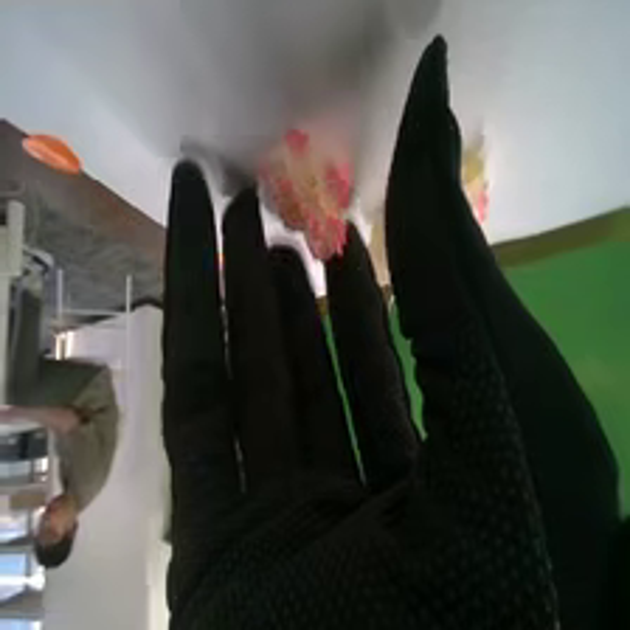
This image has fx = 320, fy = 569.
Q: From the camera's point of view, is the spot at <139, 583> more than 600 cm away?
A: nope
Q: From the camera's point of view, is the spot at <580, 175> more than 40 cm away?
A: nope
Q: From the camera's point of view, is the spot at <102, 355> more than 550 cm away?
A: nope
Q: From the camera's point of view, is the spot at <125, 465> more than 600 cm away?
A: nope
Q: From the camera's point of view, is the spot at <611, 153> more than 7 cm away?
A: yep
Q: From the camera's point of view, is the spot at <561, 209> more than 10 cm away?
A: yep
